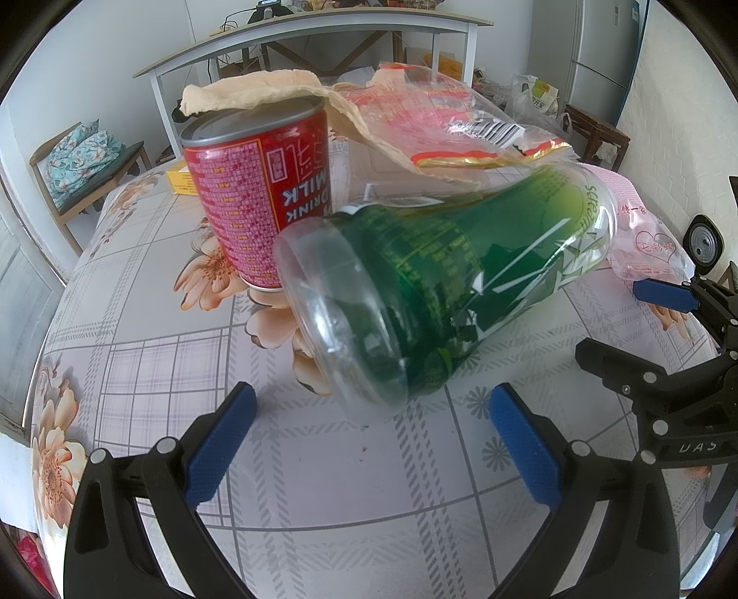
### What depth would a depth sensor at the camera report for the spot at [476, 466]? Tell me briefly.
The spot at [476, 466] sits about 101 mm away.

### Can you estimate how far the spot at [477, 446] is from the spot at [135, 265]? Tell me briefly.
I get 270 mm.

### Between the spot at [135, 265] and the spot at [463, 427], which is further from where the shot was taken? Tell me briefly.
Probably the spot at [135, 265].

